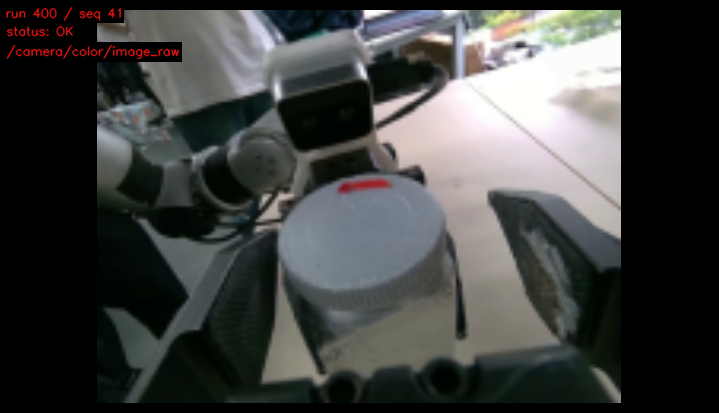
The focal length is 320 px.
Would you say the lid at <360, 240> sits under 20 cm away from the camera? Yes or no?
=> Yes
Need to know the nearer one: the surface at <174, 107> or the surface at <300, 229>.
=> surface at <300, 229>
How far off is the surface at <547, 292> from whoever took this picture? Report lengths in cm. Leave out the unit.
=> 7.2
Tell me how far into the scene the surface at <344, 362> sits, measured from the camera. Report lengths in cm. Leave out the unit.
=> 8.9
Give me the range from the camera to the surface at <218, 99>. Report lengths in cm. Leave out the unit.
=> 95.7
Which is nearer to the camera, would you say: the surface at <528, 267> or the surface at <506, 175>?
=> surface at <528, 267>
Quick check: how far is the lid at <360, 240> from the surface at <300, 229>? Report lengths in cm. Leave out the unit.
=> 1.9
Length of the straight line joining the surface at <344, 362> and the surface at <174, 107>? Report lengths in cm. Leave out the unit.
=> 108.2
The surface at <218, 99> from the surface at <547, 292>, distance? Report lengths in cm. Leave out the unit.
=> 104.9
